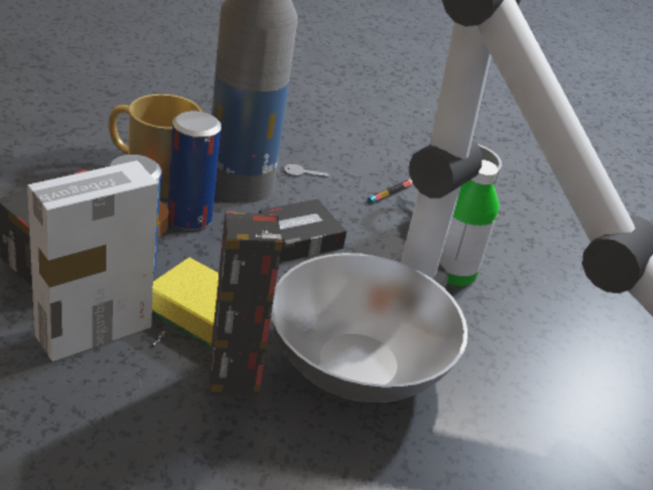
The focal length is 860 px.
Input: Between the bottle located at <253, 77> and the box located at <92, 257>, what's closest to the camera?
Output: box
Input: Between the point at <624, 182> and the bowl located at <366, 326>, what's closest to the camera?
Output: bowl located at <366, 326>
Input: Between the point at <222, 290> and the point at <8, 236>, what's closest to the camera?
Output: point at <222, 290>
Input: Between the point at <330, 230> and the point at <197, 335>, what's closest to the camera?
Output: point at <197, 335>
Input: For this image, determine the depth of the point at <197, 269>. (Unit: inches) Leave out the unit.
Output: 35.7
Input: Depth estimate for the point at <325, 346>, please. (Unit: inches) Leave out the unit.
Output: 34.9
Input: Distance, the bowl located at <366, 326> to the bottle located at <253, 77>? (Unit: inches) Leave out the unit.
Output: 12.2
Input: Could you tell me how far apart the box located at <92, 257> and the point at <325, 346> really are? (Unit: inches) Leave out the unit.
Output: 9.9
